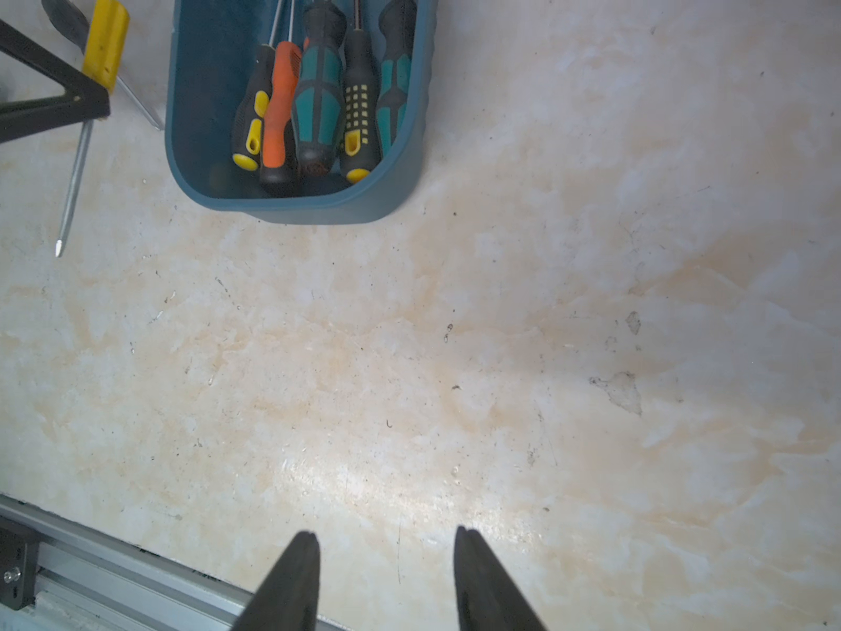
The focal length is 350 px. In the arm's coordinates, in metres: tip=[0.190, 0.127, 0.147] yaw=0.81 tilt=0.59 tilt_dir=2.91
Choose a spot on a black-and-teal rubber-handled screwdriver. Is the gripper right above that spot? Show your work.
Black-and-teal rubber-handled screwdriver: at (319, 88)
Going straight down, the gripper lands at: (460, 429)
Gap right in the picture ~ -0.072 m
Gap up in the picture ~ 0.184 m
Picture right, in the arm's axes = (cos(yaw), sin(yaw)) = (cos(0.81), sin(0.81)) = (0.689, 0.724)
Picture up, in the arm's axes = (-sin(yaw), cos(yaw)) = (-0.724, 0.689)
Move = gap right * picture right + gap up * picture up = -0.072 * (0.689, 0.724) + 0.184 * (-0.724, 0.689) = (-0.183, 0.075) m
Goal = tip + move = (0.190, 0.127) + (-0.183, 0.075) = (0.007, 0.202) m
Distance to move = sqrt((-0.183)**2 + 0.075**2) = 0.198 m
Lined up (within 0.02 m)? 0.198 >= 0.02, so no
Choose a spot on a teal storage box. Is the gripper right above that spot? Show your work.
Teal storage box: at (221, 29)
Going straight down, the gripper lands at: (460, 429)
Gap right in the picture ~ -0.156 m
Gap up in the picture ~ 0.249 m
Picture right, in the arm's axes = (cos(yaw), sin(yaw)) = (cos(0.81), sin(0.81)) = (0.689, 0.724)
Picture up, in the arm's axes = (-sin(yaw), cos(yaw)) = (-0.724, 0.689)
Move = gap right * picture right + gap up * picture up = -0.156 * (0.689, 0.724) + 0.249 * (-0.724, 0.689) = (-0.288, 0.059) m
Goal = tip + move = (0.190, 0.127) + (-0.288, 0.059) = (-0.098, 0.186) m
Distance to move = sqrt((-0.288)**2 + 0.059**2) = 0.294 m
Lined up (within 0.02 m)? 0.294 >= 0.02, so no
